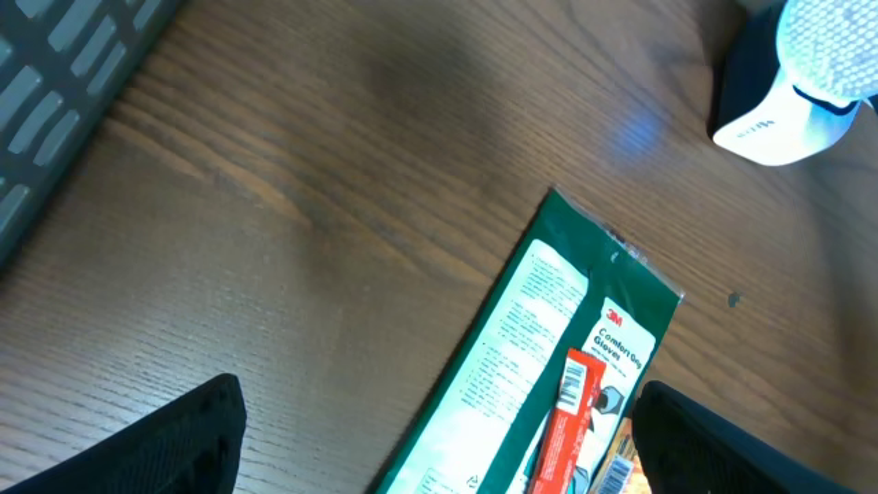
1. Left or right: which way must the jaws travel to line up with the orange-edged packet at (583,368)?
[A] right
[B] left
[A] right
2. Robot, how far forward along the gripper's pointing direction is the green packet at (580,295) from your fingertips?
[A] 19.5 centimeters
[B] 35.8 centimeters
[A] 19.5 centimeters
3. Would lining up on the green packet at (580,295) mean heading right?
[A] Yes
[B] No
[A] Yes
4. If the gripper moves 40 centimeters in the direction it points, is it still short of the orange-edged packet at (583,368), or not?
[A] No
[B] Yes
[A] No
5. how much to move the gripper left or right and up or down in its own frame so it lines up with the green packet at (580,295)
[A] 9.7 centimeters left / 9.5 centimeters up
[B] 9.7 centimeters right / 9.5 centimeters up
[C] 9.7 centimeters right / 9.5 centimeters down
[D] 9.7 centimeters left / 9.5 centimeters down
[C] 9.7 centimeters right / 9.5 centimeters down
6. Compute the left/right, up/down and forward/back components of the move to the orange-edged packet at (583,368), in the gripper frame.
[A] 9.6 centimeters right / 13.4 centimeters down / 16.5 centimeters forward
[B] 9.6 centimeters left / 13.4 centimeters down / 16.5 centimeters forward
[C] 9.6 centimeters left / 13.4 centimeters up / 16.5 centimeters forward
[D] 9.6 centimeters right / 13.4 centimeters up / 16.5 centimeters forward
[A] 9.6 centimeters right / 13.4 centimeters down / 16.5 centimeters forward
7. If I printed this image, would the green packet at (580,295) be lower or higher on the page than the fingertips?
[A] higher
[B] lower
[A] higher
